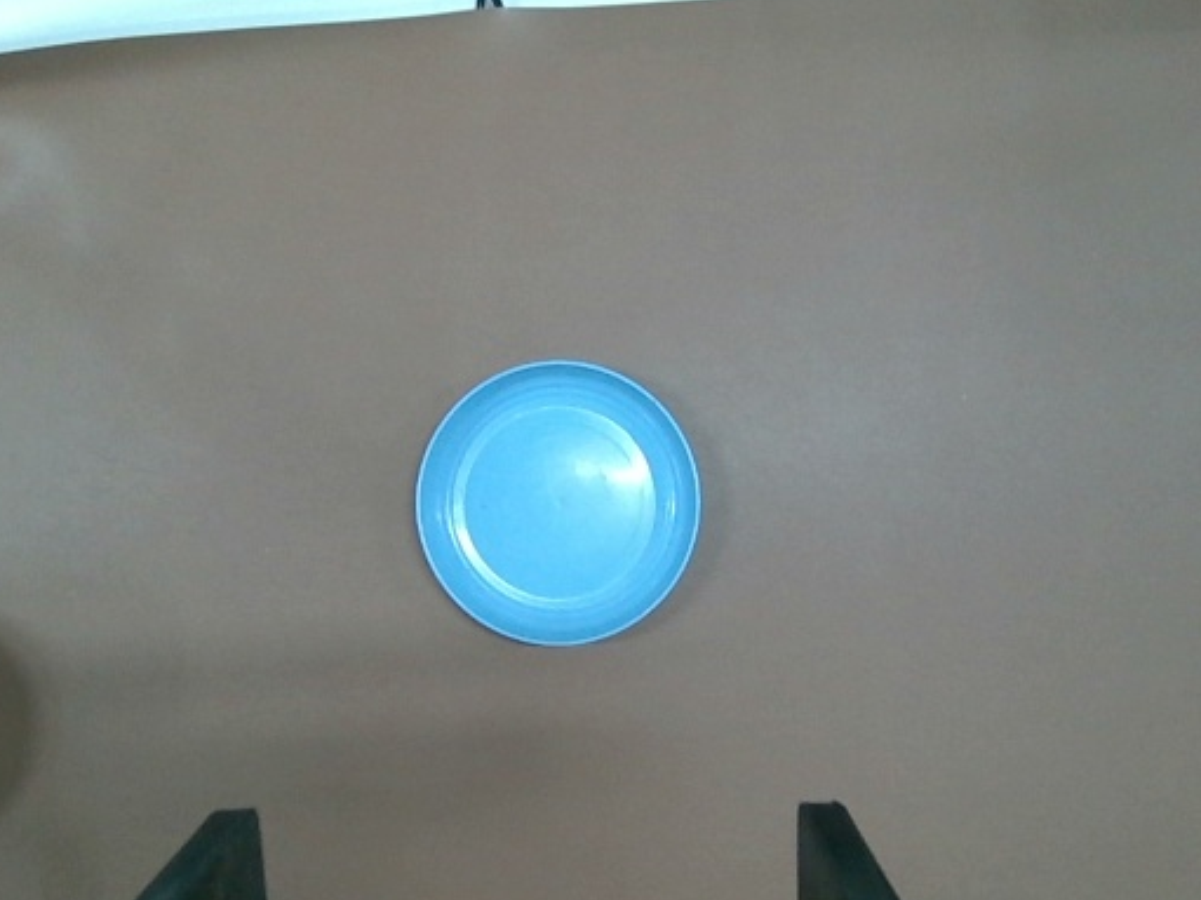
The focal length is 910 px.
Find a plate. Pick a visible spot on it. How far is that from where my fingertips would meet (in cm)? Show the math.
Where the fingertips would meet: pixel (530, 821), depth ≈ 16.4 cm
Plate: pixel (555, 475), depth ≈ 64.5 cm
Ahead = object depth − fingertip depth = 64.5 − 16.4 = 48.1 cm
Right of the fingertips ≈ -1.4 cm
Down from the fingertips ≈ -7.0 cm
Distance = √(ahead² + right² + down²) = √(48.1² + (-1.4)² + (-7.0)²) = 48.6 cm
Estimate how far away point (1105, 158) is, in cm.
63.9
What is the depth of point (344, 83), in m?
0.67
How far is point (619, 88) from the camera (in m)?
0.66
